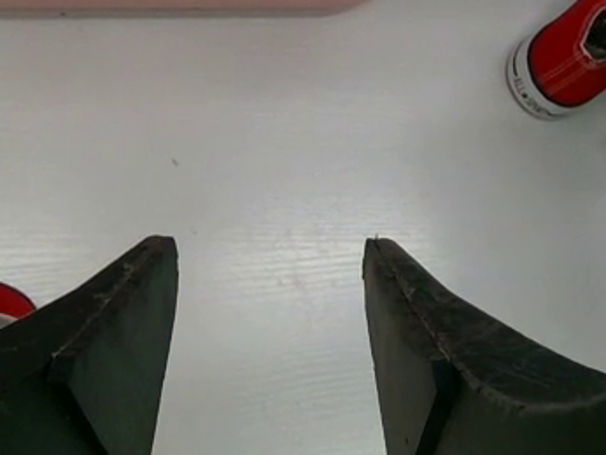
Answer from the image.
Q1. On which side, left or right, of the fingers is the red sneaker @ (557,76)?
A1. right

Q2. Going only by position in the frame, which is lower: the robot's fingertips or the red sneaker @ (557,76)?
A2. the robot's fingertips

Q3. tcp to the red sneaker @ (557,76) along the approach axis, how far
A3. 26.8 centimeters

